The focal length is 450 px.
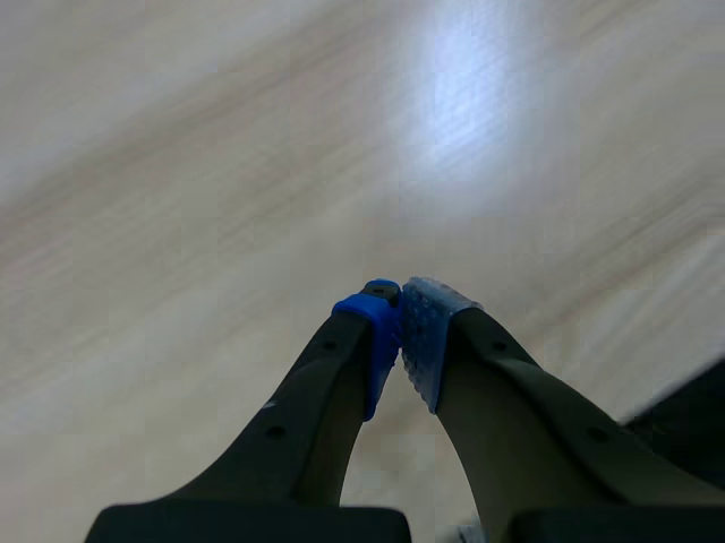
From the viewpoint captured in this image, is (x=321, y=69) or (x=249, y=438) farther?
(x=321, y=69)

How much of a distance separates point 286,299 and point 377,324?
7.4 cm

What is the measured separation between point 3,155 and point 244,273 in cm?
12.6

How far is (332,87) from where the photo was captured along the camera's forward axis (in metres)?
0.184

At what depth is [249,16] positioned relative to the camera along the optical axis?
196 mm

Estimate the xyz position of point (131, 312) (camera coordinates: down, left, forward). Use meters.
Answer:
(0.013, 0.091, 0.173)

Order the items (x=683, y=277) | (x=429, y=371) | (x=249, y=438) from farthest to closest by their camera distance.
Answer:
1. (x=683, y=277)
2. (x=429, y=371)
3. (x=249, y=438)

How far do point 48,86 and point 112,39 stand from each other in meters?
0.036

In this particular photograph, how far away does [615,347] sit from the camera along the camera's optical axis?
152 mm

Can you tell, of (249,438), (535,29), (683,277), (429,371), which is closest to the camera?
(249,438)

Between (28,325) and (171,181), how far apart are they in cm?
8.1

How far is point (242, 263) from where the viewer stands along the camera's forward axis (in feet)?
0.565

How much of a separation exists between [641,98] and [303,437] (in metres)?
0.181

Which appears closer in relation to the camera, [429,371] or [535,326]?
[429,371]

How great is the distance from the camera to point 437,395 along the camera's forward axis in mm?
104

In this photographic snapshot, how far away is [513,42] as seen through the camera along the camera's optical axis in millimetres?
179

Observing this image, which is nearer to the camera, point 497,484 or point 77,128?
point 497,484

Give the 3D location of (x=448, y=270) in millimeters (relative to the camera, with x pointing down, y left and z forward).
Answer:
(-4, -30, 163)

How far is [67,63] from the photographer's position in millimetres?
201

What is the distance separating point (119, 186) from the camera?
18.5 cm

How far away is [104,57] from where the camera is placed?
0.655 feet

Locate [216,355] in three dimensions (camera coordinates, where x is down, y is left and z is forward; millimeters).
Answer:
(28, 56, 166)

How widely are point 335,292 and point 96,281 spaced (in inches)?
3.84
